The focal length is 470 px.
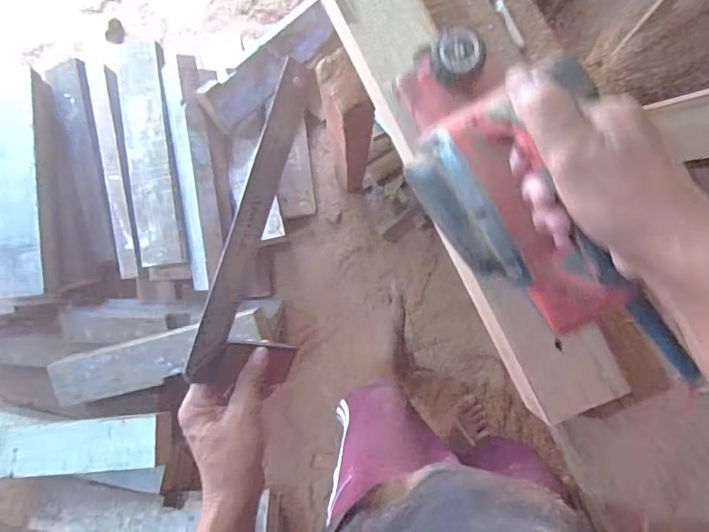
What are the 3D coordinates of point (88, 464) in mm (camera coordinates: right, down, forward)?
(-587, 436, 1043)

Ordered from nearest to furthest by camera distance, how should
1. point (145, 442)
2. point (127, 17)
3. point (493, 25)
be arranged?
point (493, 25)
point (145, 442)
point (127, 17)

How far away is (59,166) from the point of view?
1.17 meters

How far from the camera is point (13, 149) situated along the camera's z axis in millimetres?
1069

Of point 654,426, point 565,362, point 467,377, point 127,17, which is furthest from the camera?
point 127,17

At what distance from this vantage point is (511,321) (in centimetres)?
42.2

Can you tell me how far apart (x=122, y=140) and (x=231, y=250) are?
0.92 meters

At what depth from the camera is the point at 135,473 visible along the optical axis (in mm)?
1097

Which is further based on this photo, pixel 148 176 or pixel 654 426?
pixel 148 176

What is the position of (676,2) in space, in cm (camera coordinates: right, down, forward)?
(57.0, -46.7, 83.6)

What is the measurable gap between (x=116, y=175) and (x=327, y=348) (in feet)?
2.28

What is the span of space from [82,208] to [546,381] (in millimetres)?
1226

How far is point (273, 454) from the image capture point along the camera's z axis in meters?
1.23

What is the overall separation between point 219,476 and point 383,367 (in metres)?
0.66

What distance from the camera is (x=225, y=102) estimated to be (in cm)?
108.6

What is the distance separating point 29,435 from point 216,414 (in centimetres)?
90.3

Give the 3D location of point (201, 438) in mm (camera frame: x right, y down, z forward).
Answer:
(-135, 152, 417)

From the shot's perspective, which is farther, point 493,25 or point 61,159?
point 61,159

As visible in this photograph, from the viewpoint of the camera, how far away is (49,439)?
105.5 centimetres

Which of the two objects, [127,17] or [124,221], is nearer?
[124,221]

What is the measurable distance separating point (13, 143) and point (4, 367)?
2.022 ft

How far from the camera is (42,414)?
1.19 m

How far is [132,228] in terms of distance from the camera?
113.3 centimetres
